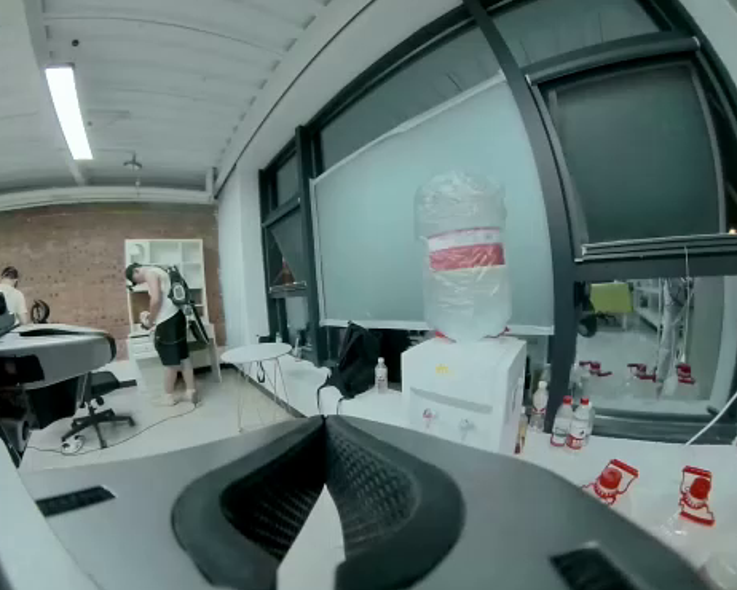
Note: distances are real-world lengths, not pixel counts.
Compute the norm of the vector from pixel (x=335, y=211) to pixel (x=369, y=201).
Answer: 0.39 meters
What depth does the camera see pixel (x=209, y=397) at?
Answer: 2.24 meters
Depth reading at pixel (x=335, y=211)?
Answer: 1.97 meters
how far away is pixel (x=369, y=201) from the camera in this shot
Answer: 1.71 meters
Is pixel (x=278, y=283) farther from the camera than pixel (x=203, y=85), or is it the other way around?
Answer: pixel (x=278, y=283)
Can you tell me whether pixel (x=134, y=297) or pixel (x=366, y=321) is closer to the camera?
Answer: pixel (x=366, y=321)
